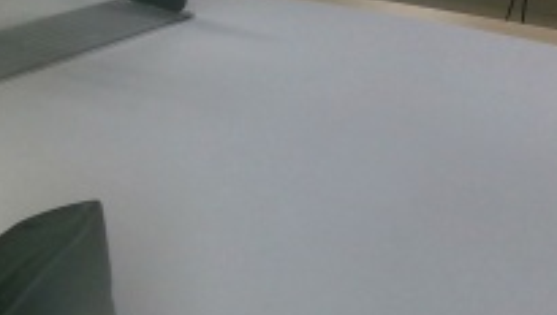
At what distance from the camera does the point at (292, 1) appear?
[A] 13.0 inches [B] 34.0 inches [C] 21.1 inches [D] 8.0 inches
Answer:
[C] 21.1 inches
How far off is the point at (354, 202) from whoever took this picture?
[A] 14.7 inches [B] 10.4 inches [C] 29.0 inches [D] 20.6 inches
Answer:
[B] 10.4 inches
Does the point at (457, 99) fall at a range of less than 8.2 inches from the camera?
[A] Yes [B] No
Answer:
[B] No
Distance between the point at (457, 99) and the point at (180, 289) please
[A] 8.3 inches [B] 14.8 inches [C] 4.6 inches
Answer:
[A] 8.3 inches
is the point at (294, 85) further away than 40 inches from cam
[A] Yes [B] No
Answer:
[B] No
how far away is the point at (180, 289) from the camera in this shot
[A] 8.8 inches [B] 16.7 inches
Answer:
[A] 8.8 inches
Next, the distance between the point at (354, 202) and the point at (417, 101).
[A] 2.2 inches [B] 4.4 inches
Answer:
[B] 4.4 inches
